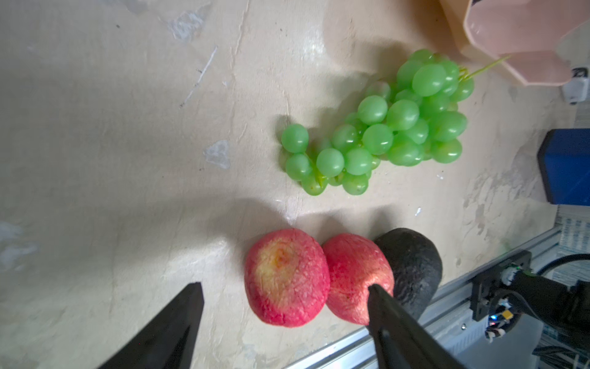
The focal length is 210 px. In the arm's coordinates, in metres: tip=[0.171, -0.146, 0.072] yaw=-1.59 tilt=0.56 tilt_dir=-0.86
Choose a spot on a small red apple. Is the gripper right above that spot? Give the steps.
Small red apple: at (285, 277)
Where the gripper would land: (264, 271)
Offset right in the picture ~ 0.010 m
Offset up in the picture ~ -0.002 m
Picture right, in the arm's axes = (cos(yaw), sin(yaw)) = (cos(-1.59), sin(-1.59)) = (-0.019, -1.000)
Picture up, in the arm's axes = (-sin(yaw), cos(yaw)) = (1.000, -0.019)
Move = offset right * picture right + offset up * picture up = 0.010 * (-0.019, -1.000) + (-0.002) * (1.000, -0.019) = (-0.002, -0.010) m
New position = tip + move = (0.171, -0.146) + (-0.002, -0.010) = (0.169, -0.156) m
Length of the move = sqrt((-0.002)**2 + (-0.010)**2) = 0.010 m
Lined up (within 0.02 m)? 0.010 < 0.02, so yes
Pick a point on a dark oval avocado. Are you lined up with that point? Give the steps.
Dark oval avocado: at (410, 252)
Where the gripper would land: (264, 271)
Offset right in the picture ~ 0.128 m
Offset up in the picture ~ -0.015 m (as if seen from straight overhead; perspective puts the point's pixel above the landing spot)
Picture right, in the arm's axes = (cos(yaw), sin(yaw)) = (cos(-1.59), sin(-1.59)) = (-0.019, -1.000)
Picture up, in the arm's axes = (-sin(yaw), cos(yaw)) = (1.000, -0.019)
Move = offset right * picture right + offset up * picture up = 0.128 * (-0.019, -1.000) + (-0.015) * (1.000, -0.019) = (-0.017, -0.128) m
New position = tip + move = (0.171, -0.146) + (-0.017, -0.128) = (0.154, -0.274) m
Length of the move = sqrt((-0.017)**2 + (-0.128)**2) = 0.129 m
Lined up (within 0.02 m)? 0.129 >= 0.02, so no
